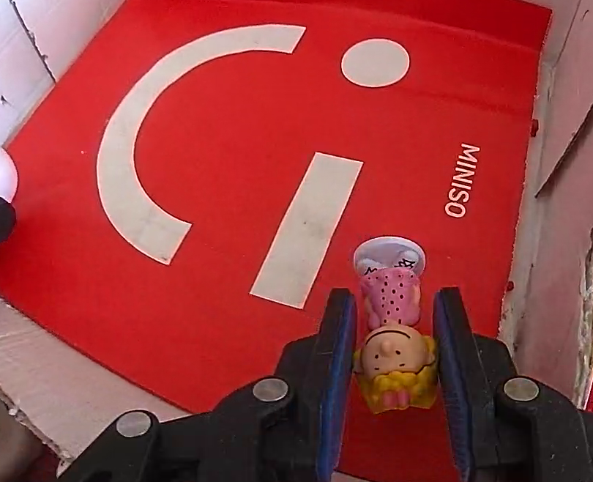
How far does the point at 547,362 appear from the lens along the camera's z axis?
0.333 feet

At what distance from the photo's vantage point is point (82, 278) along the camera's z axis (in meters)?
0.17

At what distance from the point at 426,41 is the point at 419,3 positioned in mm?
20

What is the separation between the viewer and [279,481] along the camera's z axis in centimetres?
6.9

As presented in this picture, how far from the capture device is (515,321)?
136mm

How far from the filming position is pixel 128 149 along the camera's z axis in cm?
19.8

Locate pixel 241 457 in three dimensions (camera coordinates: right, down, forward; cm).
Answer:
(-1.0, 3.3, 6.4)

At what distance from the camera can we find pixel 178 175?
18.6 centimetres

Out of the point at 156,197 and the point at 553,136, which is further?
the point at 156,197

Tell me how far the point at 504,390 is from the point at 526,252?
0.09 meters

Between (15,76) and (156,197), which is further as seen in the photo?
(15,76)

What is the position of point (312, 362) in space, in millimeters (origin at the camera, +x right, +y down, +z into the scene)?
(3, 24, 88)

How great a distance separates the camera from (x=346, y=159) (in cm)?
17.6

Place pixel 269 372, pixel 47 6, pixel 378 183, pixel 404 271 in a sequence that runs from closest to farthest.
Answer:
pixel 404 271, pixel 269 372, pixel 378 183, pixel 47 6

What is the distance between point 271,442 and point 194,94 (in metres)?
0.17

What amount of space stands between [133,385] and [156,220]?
0.214 ft

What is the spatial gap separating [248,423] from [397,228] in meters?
0.10

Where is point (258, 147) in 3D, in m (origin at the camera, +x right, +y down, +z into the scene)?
(-0.016, -0.038, 0.186)

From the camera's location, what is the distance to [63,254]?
0.583 feet

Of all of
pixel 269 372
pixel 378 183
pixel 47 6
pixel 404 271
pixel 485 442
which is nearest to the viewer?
pixel 485 442

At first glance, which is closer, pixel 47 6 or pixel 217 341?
pixel 217 341

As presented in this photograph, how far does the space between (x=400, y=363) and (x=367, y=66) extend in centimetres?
14.5

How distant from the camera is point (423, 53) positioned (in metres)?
0.19
